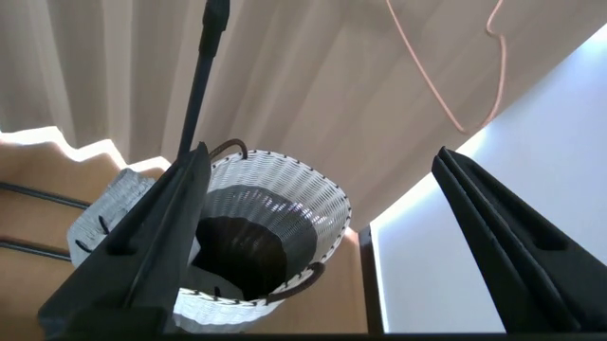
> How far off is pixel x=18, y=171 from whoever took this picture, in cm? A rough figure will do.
Depth: 84cm.
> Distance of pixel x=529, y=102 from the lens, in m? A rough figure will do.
Depth: 0.81m.
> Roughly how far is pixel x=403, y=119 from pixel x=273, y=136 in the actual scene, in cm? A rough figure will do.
approx 41cm
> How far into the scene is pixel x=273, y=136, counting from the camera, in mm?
The camera is 1032mm from pixel x=273, y=136.
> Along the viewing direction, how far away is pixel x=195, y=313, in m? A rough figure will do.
I'd say 0.56m.
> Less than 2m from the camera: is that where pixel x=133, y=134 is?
Yes.
